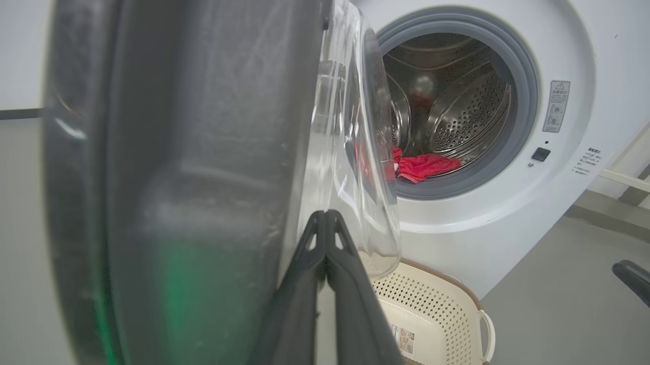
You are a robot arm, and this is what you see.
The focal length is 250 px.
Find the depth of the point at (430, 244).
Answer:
22.2 inches.
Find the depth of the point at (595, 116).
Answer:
13.5 inches.
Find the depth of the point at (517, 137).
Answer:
16.1 inches.
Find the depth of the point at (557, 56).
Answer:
13.1 inches.
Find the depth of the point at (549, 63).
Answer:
13.5 inches.
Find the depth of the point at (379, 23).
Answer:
14.9 inches.
